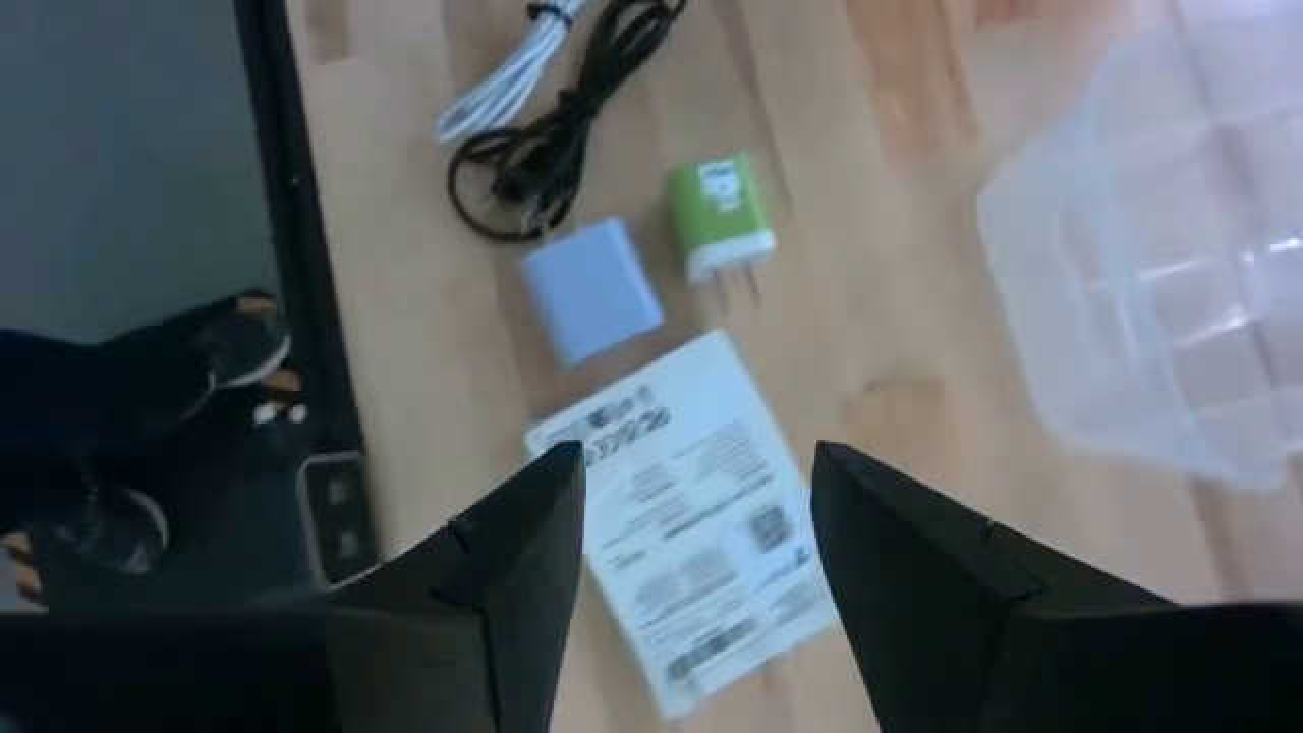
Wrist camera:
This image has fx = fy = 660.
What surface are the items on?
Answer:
They are on a light wooden tabletop.
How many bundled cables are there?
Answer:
There are two bundled cables.
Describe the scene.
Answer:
A wooden table holds a white and a black bundled cable, a green plug adapter, a pale blue block-shaped one, and a flat white item covered in printed text. A clear plastic container sits on the right, and dark gripper fingers reach in from the bottom. Past the table's edge on the left, a person's feet are partly visible.
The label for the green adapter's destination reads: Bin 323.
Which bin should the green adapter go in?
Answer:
Bin 323
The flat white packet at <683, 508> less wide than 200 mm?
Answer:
yep
